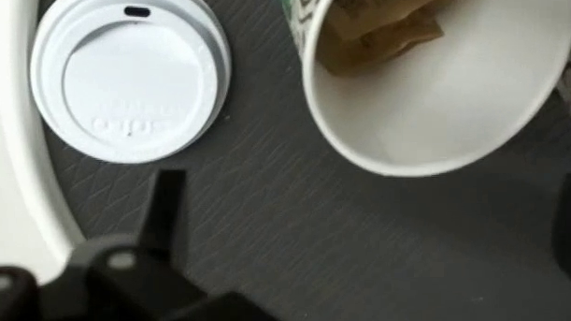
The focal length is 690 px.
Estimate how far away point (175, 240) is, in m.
0.130
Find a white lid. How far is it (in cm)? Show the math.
Location: (131, 49)
Edge pixels: (34, 47), (227, 88)
Span in the image = √((227 − 34)² + (88 − 47)²) = 197 px
Physical span ≈ 8.9 cm
Depth = focal length × physical span ÷ span in the image = 690 × 8.9 ÷ 197 = 31.2 cm
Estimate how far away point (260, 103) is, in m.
0.341
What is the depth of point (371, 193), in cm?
37.5
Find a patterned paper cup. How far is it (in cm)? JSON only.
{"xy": [418, 117], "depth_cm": 25.3}
